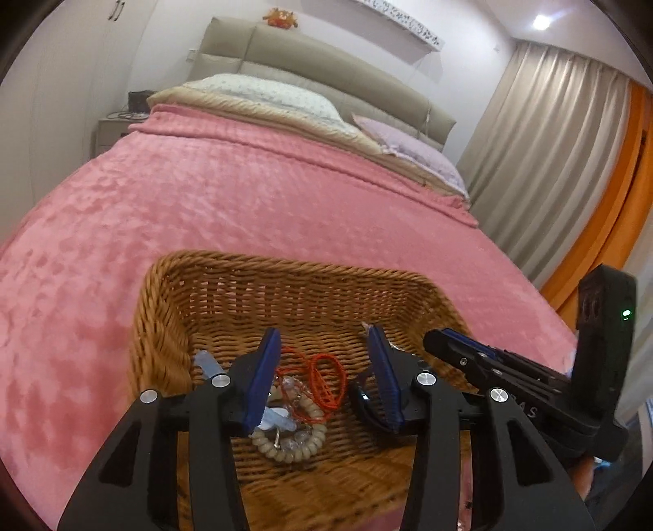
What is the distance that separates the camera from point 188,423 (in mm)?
61

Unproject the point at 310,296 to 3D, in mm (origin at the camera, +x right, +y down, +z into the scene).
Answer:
(-14, 23, 219)

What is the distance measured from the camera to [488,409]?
60mm

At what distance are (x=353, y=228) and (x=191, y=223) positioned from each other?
29.0 centimetres

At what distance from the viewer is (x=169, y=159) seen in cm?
41.2

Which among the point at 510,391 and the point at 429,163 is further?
the point at 429,163

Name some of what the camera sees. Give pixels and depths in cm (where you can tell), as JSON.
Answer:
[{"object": "pink blanket", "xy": [245, 195], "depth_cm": 41.0}, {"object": "wicker basket", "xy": [229, 277], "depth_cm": 18.0}, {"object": "red cord bracelet", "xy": [322, 378]}, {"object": "cream spiral hair tie", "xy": [285, 446]}, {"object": "pale blue clip", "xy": [206, 363], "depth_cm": 14.2}]

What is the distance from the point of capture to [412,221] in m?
0.69

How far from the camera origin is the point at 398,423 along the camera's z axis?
0.07 m

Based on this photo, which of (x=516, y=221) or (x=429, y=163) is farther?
(x=516, y=221)

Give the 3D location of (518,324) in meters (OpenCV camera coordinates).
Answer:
(0.475, 0.132, 0.477)

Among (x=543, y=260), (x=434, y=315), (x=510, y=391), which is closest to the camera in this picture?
(x=510, y=391)

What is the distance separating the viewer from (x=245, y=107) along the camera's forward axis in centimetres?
75.7

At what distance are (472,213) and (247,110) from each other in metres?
1.98

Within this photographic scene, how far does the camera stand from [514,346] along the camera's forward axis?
1.254ft

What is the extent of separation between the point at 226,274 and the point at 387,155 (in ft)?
3.53

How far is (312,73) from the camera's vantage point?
1.15 meters

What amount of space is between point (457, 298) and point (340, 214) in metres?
0.28
